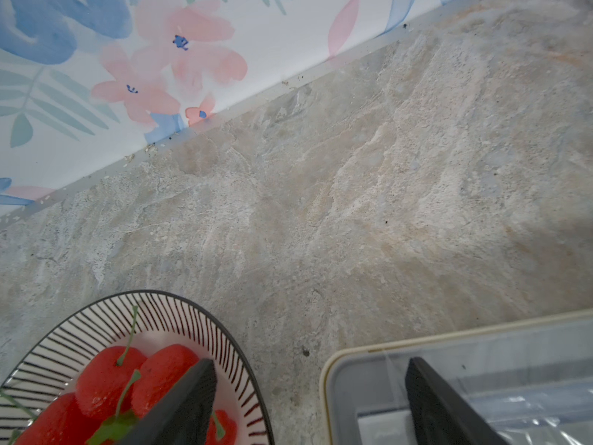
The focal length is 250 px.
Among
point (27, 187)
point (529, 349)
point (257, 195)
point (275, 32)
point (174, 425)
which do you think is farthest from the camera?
point (27, 187)

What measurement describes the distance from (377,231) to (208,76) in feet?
0.747

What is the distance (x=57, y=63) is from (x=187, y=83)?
9.9 cm

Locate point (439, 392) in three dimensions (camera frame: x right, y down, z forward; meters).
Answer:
(0.042, 0.047, 0.070)

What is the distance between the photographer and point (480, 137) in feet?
0.621

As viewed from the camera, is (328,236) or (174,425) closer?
(174,425)

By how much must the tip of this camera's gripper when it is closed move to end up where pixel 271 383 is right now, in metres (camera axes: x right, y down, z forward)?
(-0.022, 0.048, 0.070)

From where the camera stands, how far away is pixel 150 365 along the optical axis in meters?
0.153

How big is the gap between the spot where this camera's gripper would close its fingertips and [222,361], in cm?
8.2

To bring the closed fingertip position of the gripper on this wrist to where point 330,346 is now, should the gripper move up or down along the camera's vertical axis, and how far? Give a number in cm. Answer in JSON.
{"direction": "down", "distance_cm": 2.5}

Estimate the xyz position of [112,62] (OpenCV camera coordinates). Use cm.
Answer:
(-16.3, -13.3, 23.4)

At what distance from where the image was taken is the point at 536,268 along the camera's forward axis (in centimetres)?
14.8

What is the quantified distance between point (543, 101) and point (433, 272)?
16.2 centimetres

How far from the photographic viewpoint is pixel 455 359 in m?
0.142

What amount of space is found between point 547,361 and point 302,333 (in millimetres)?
143

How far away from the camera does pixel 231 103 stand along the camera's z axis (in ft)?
0.959

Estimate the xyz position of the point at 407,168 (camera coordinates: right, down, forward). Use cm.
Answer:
(9.0, -4.1, 19.6)

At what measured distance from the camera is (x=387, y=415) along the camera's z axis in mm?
142

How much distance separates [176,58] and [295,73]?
11.9 centimetres

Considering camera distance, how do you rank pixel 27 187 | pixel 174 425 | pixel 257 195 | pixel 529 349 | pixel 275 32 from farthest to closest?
pixel 27 187
pixel 275 32
pixel 257 195
pixel 529 349
pixel 174 425

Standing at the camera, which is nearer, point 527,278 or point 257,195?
point 527,278

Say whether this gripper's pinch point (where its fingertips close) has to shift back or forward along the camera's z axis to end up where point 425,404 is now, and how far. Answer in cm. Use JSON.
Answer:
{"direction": "back", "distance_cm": 1.8}

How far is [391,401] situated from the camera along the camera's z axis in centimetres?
14.3

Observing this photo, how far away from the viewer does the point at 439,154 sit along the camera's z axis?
193mm

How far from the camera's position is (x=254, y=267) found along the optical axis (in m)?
0.198

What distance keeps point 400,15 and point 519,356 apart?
1.056 feet

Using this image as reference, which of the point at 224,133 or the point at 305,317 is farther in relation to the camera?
the point at 224,133
